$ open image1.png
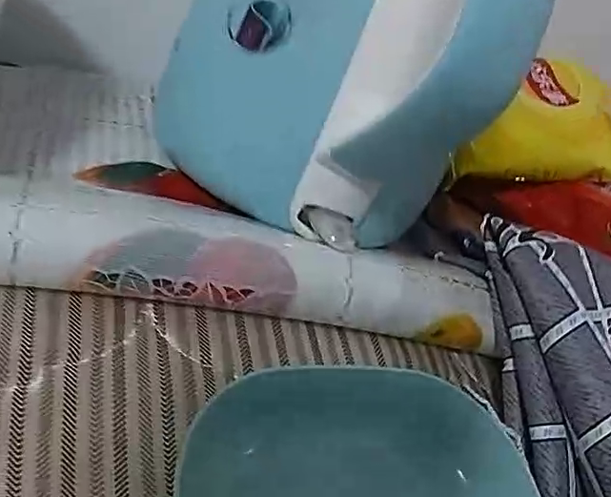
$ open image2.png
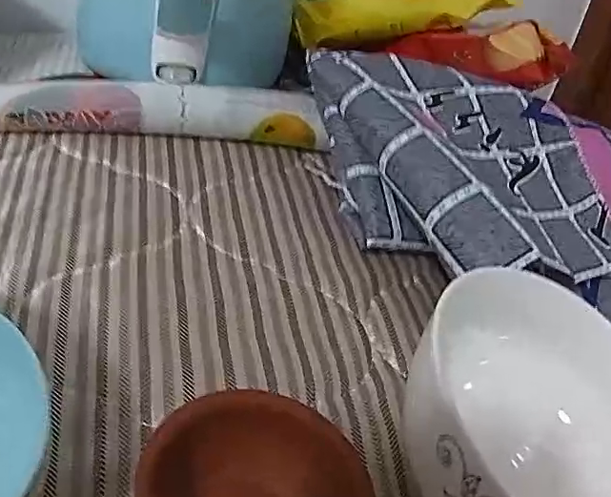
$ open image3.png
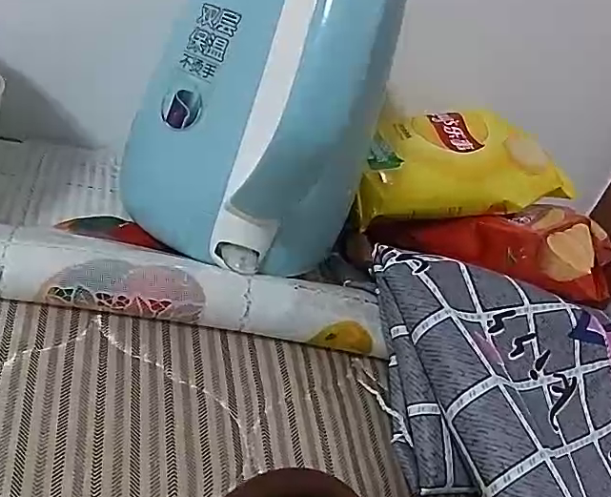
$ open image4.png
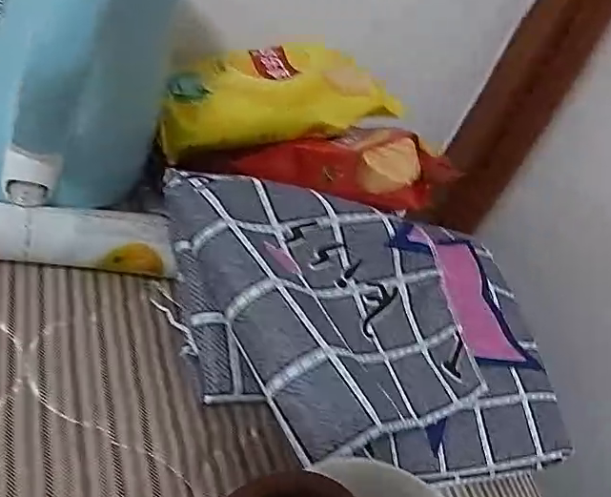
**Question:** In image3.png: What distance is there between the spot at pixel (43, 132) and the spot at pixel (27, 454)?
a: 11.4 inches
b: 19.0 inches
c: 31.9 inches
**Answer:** a

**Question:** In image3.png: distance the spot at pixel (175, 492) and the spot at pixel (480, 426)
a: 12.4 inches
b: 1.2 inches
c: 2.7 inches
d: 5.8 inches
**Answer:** d

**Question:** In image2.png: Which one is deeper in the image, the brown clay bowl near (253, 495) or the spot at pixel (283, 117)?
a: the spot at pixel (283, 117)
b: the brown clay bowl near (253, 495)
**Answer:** a

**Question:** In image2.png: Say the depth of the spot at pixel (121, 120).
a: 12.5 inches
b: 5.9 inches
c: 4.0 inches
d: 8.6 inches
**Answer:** a

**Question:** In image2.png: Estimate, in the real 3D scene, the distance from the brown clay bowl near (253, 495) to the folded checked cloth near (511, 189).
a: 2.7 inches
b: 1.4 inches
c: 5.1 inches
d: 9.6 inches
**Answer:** d

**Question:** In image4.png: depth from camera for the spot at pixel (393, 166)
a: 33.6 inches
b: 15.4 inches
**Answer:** b

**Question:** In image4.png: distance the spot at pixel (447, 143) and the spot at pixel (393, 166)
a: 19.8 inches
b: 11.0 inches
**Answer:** b

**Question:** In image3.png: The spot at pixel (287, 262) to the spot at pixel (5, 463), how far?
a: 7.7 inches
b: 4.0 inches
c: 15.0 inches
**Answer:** a

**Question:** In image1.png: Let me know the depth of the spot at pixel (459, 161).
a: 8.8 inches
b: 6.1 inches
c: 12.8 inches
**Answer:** c

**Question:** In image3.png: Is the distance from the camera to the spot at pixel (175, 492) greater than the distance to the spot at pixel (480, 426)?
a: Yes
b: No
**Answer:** b

